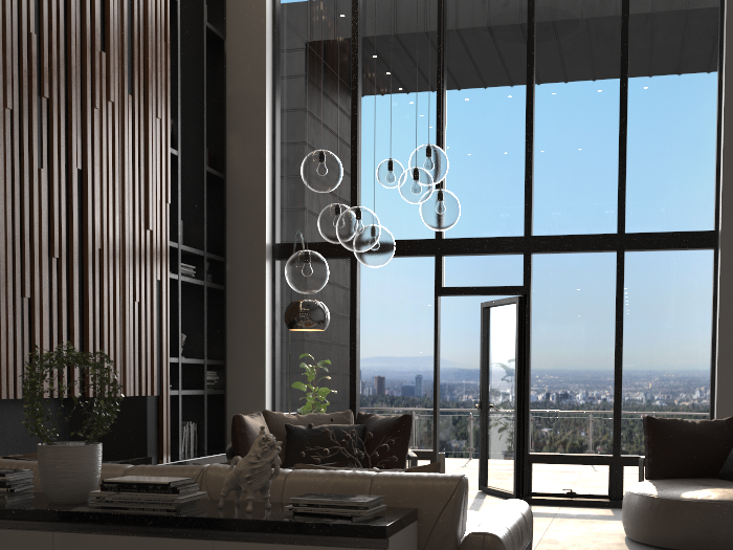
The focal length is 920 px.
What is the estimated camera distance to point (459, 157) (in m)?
9.12

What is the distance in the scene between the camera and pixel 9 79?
6.10 m

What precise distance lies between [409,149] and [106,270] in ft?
11.4

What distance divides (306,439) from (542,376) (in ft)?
8.56

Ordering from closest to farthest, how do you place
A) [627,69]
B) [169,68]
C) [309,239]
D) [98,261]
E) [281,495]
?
[281,495] < [98,261] < [169,68] < [627,69] < [309,239]

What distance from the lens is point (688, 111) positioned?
856 centimetres

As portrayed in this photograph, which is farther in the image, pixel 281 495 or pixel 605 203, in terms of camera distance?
pixel 605 203

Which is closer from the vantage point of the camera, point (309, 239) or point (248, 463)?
point (248, 463)

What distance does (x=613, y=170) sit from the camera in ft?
28.5

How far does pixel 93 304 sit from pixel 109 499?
4.00 m

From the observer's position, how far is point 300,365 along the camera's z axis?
30.7 feet

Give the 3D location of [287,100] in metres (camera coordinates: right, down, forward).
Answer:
(-0.79, -1.73, 9.70)

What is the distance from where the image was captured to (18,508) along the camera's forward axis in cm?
304

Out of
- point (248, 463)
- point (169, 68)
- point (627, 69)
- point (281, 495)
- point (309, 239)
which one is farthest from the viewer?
point (309, 239)

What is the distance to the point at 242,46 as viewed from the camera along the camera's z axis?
9598 millimetres

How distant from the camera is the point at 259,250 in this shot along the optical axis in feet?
30.6

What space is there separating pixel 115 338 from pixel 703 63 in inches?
224

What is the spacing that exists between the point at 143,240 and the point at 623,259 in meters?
4.23

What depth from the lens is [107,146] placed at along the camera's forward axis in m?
7.15

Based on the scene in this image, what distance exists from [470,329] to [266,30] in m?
18.0

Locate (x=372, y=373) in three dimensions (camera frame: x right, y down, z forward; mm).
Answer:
(56, 978, 9120)

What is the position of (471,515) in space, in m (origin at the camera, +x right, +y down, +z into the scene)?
(0.61, 1.39, 5.18)

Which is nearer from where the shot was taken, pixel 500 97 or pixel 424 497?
pixel 424 497
